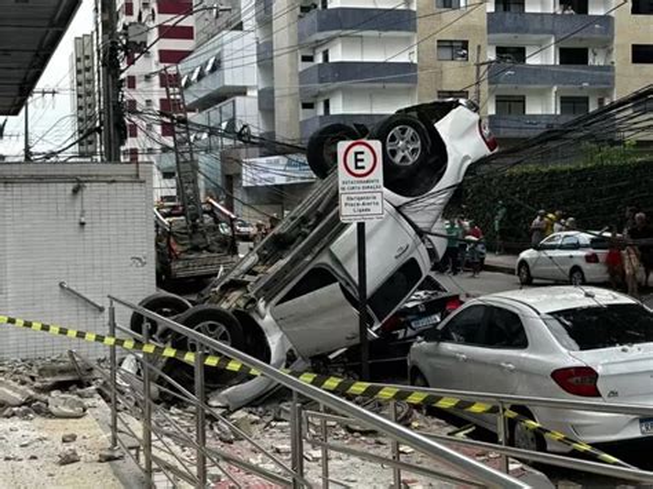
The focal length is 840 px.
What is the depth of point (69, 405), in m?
7.385
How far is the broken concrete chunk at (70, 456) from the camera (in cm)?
569.9
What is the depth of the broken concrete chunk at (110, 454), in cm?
574.2
